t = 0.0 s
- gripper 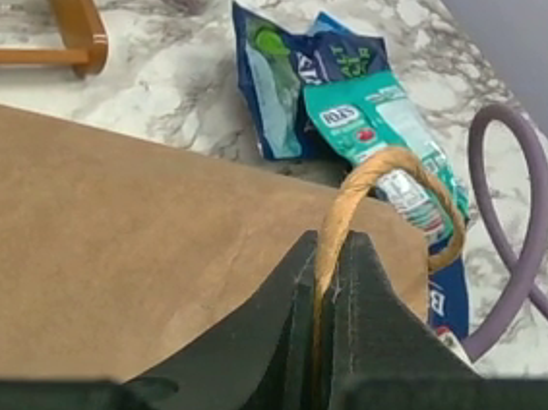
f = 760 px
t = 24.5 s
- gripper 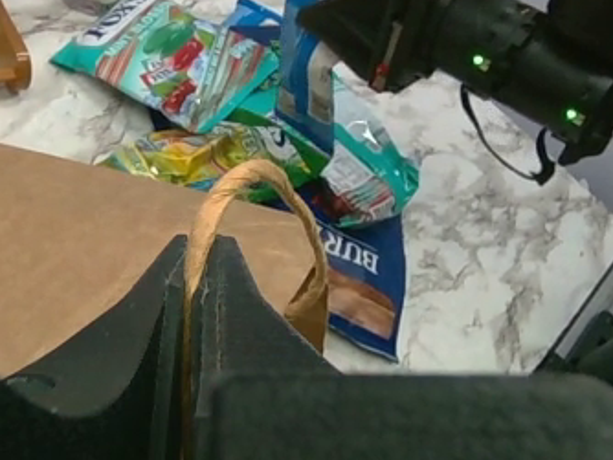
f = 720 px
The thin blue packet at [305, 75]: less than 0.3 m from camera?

Nope.

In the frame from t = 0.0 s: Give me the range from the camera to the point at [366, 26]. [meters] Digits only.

0.783

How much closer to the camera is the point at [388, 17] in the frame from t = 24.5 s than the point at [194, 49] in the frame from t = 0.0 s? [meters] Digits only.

0.209

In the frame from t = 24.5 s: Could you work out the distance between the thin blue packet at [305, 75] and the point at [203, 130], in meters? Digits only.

0.099

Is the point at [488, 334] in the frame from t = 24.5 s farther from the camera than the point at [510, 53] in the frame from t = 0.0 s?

Nope.

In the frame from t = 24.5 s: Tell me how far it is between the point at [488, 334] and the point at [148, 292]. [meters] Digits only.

0.562

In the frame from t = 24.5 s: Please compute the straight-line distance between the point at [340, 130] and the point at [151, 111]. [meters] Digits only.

0.163

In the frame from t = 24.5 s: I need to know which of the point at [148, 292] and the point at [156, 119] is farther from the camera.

point at [156, 119]

